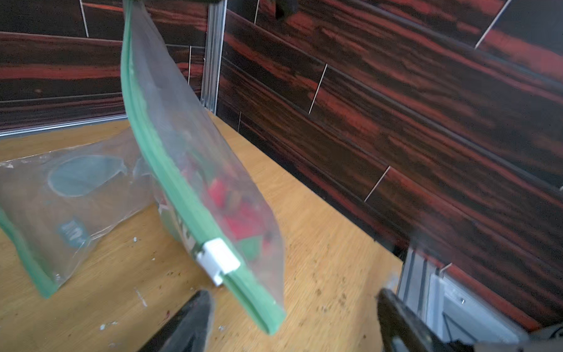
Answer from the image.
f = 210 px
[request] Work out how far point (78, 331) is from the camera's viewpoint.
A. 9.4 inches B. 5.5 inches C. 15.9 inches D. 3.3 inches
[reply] A
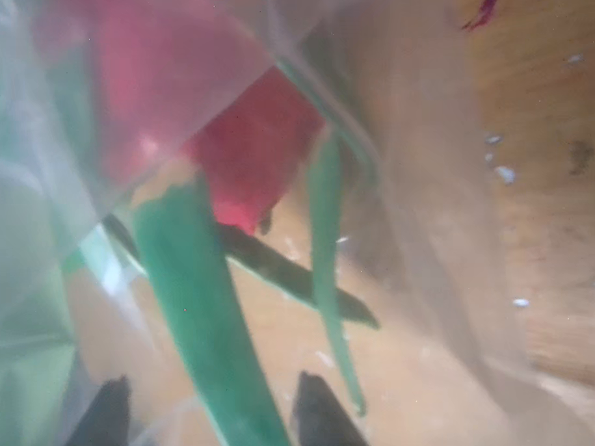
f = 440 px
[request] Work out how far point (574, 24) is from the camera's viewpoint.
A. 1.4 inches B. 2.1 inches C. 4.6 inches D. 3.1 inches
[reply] C
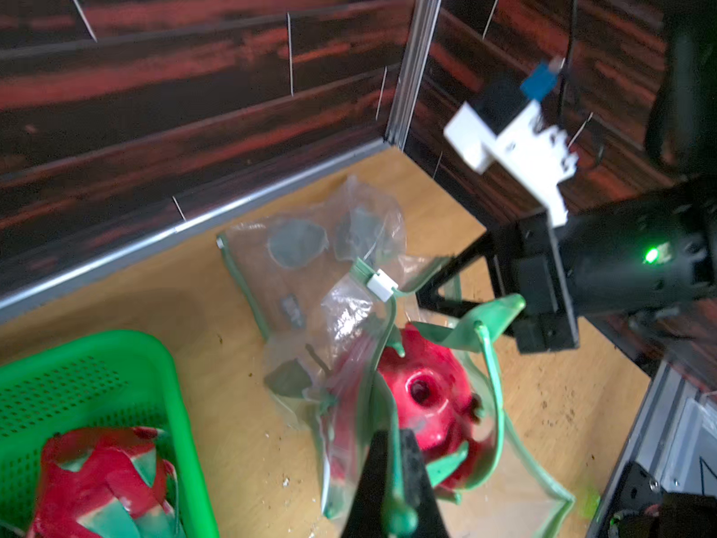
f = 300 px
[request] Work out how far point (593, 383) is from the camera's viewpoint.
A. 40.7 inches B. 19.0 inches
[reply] B
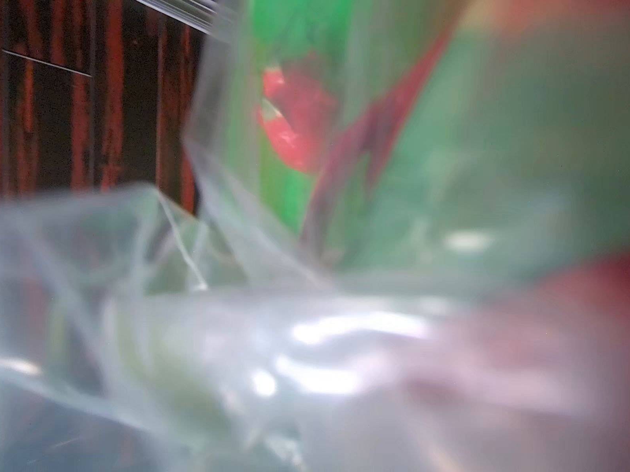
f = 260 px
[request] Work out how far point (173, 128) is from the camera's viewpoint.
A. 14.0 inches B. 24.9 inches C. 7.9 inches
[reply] B
